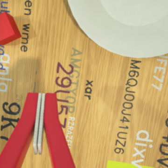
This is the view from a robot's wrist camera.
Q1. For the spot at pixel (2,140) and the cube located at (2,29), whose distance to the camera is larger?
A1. The spot at pixel (2,140) is more distant.

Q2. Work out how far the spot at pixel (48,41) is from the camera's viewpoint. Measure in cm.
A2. Roughly 20.4 centimeters.

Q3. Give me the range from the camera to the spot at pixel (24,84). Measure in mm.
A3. Somewhere near 210 millimeters.

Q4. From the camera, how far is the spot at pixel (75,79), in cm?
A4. About 21.2 centimeters.

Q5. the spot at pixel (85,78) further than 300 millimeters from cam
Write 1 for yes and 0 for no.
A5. 0

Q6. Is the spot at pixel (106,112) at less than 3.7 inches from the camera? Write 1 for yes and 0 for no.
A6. 0

